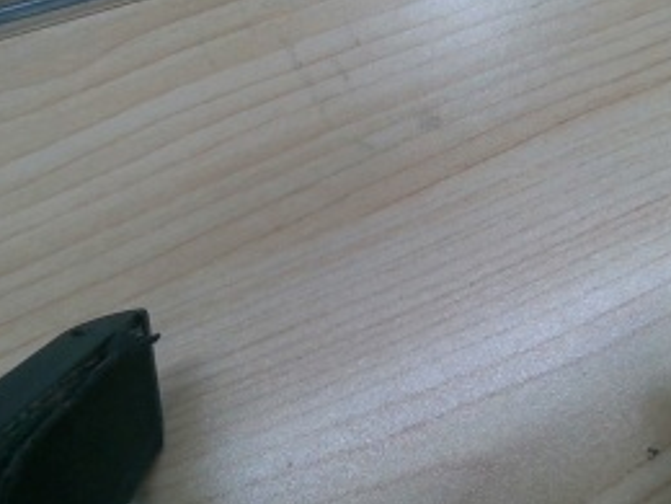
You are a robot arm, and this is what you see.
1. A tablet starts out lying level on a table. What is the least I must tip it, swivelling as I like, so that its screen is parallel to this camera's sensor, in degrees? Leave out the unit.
31
